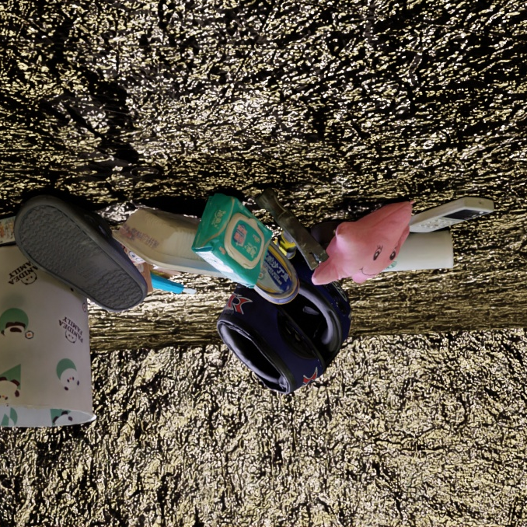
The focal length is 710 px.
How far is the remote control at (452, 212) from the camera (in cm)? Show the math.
Edge pixels: (409, 226), (492, 200)
Physical size parallel to the image plane ≈ 13.4 cm
Size in the image = √((492 − 409)² + (226 − 200)²) = 87 px
Distance from the camera = focal length × physical size / size in the image = 710 × 13.4 / 87 = 109.4 cm
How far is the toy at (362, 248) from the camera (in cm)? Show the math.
Edge pixels: (313, 282), (412, 202)
Physical size parallel to the image plane ≈ 19.3 cm
Size in the image = √((412 − 313)² + (282 − 202)²) = 127 px
Distance from the camera = focal length × physical size / size in the image = 710 × 19.3 / 127 = 107.9 cm
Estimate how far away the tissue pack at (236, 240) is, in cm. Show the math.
Edge pixels: (244, 206), (221, 273)
Physical size parallel to the image plane ≈ 10.1 cm
Size in the image = √((244 − 221)² + (273 − 206)²) = 71 px
Distance from the camera = focal length × physical size / size in the image = 710 × 10.1 / 71 = 101.0 cm
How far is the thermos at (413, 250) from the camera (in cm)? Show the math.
Edge pixels: (383, 269), (453, 265)
Physical size parallel to the image plane ≈ 12.4 cm
Size in the image = √((453 − 383)² + (269 − 265)²) = 70 px
Distance from the camera = focal length × physical size / size in the image = 710 × 12.4 / 70 = 125.8 cm
